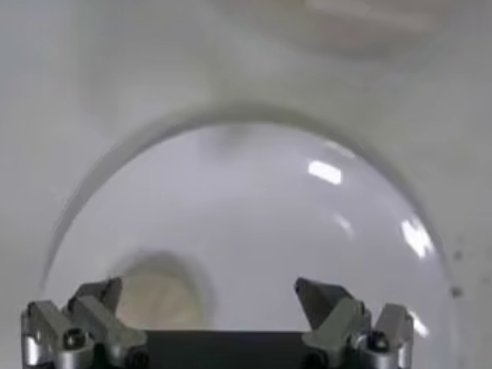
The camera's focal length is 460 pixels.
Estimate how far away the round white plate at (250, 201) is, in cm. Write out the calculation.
Actual size ~ 30.1 cm
Edge pixels: (101, 186), (455, 317)
Size in pixels = sqrt((455 - 101)**2 + (317 - 186)**2) = 377 px
Depth = focal length * actual size / size in pixels = 460 * 30.1 / 377 = 36.7 cm
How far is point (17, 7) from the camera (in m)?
0.378
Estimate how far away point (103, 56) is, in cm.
37.9
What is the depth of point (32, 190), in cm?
35.9
